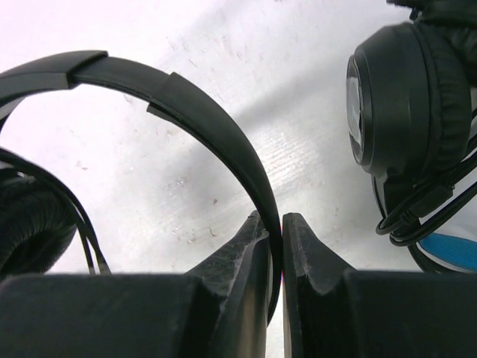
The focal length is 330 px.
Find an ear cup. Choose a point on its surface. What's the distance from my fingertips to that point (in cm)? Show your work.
Where the fingertips would meet: at (275, 217), depth ≈ 14.9 cm
Ear cup: at (449, 89), depth ≈ 16.0 cm
Ahead = object depth − fingertip depth = 16.0 − 14.9 = 1.1 cm
Right of the fingertips ≈ 8.6 cm
Down from the fingertips ≈ -6.2 cm
Total distance = √(ahead² + right² + down²) = √(1.1² + 8.6² + (-6.2)²) = 10.7 cm
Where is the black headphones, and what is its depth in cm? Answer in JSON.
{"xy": [25, 210], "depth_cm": 13.5}
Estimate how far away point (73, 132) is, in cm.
30.5
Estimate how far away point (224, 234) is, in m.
0.290
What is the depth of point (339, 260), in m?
0.088
